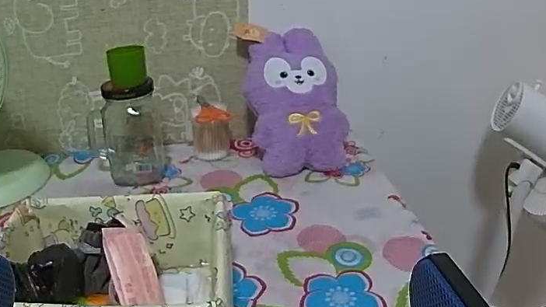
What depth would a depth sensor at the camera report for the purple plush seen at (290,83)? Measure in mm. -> 656mm
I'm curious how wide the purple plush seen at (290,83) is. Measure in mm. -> 119mm
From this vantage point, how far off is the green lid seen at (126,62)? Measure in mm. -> 606mm
